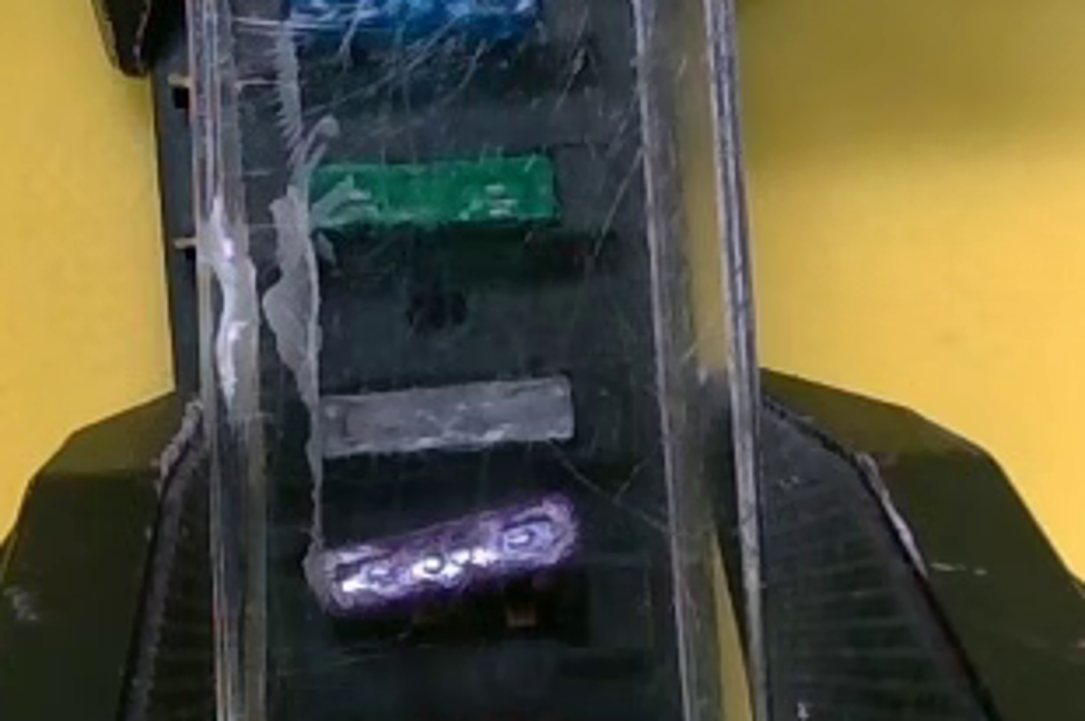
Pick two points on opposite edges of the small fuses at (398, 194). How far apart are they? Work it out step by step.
Actual size ~ 1.7 cm
Edge pixels: (315, 198), (553, 188)
Size in pixels = sqrt((553 - 315)**2 + (198 - 188)**2) = 238 px
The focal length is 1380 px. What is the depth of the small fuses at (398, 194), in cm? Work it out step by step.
Depth = focal length * actual size / size in pixels = 1380 * 1.7 / 238 = 9.9 cm
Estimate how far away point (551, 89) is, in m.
0.100
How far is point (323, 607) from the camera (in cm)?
9.7
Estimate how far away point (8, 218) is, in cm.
12.6
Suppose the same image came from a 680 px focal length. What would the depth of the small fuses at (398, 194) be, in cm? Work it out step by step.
Depth = focal length * actual size / size in pixels = 680 * 1.7 / 238 = 4.9 cm
